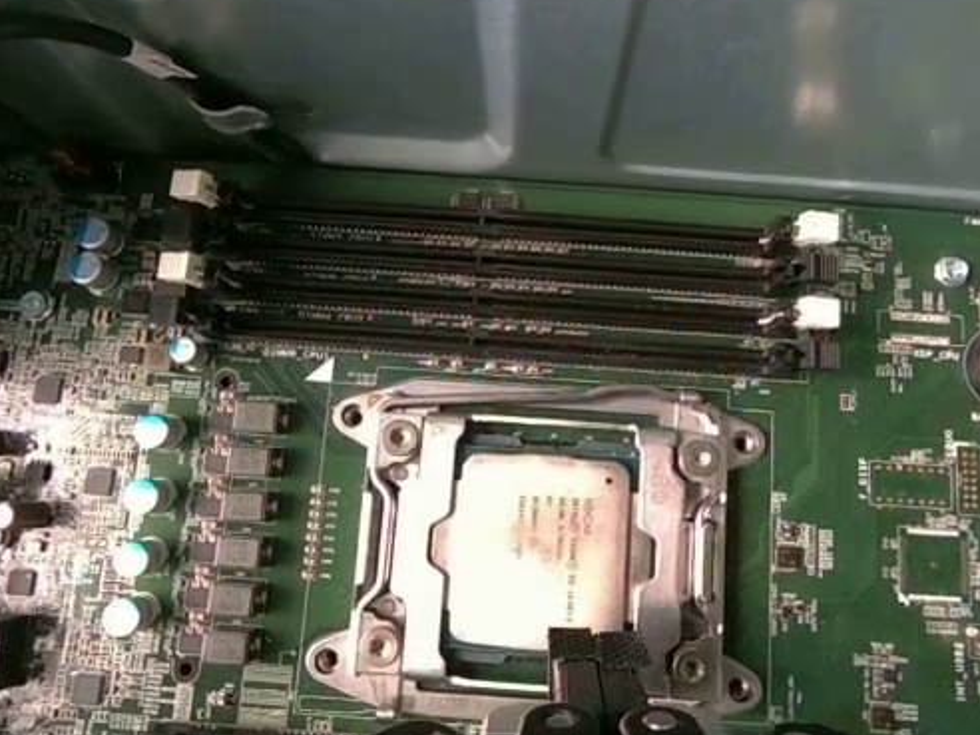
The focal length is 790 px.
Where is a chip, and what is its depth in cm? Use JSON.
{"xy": [532, 548], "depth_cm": 17.6}
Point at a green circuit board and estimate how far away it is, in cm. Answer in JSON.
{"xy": [909, 518], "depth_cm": 18.6}
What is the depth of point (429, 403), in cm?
18.6
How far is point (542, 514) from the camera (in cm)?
17.7
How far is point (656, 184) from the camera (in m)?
0.200
